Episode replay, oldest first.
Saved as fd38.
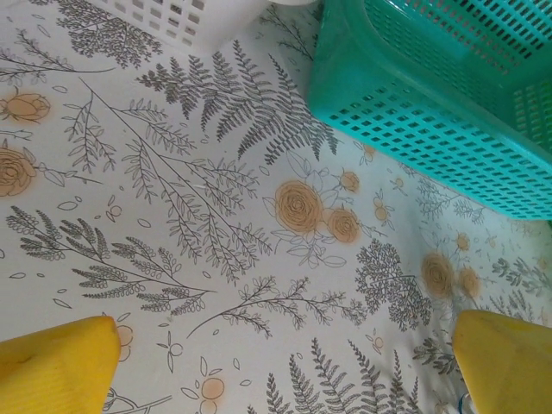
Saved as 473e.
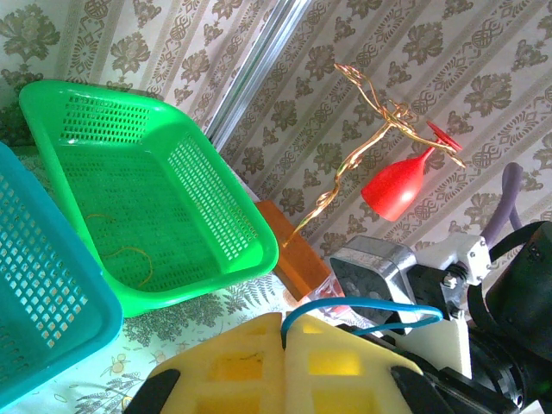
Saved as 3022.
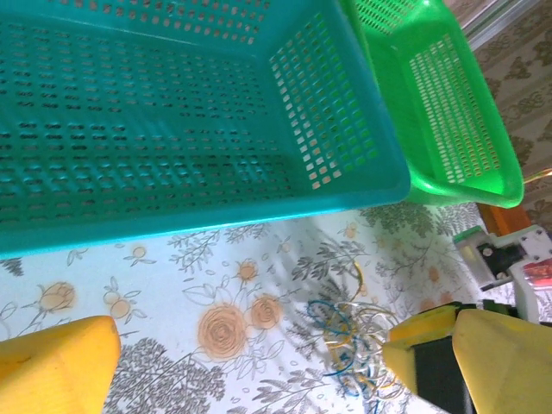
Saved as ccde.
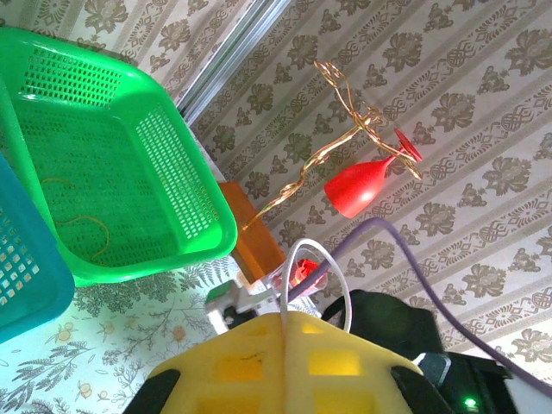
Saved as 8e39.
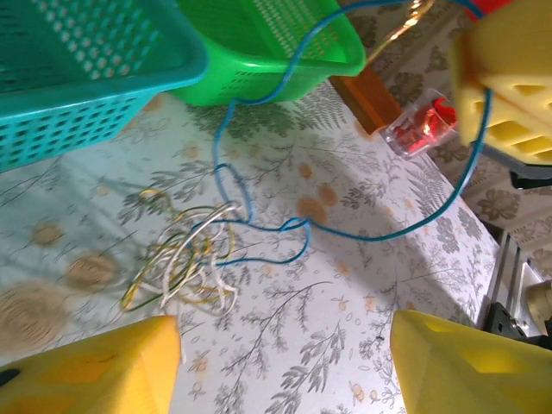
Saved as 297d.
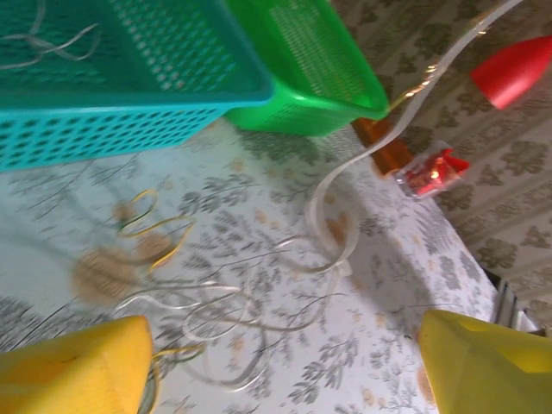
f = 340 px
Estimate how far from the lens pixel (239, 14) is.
about 21.3in
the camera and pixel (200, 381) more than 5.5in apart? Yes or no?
yes
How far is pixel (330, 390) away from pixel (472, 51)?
about 25.0in
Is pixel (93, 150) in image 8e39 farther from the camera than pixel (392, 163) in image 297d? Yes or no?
no
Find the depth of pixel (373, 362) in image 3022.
about 12.8in
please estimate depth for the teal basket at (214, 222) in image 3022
about 6.9in
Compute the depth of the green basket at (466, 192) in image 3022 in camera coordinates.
about 13.6in
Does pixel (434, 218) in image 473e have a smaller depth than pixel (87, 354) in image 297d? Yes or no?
no
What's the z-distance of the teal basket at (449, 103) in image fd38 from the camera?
about 7.3in
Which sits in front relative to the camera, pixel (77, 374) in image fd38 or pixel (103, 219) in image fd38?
pixel (77, 374) in image fd38
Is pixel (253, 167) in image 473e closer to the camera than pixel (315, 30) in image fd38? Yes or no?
no
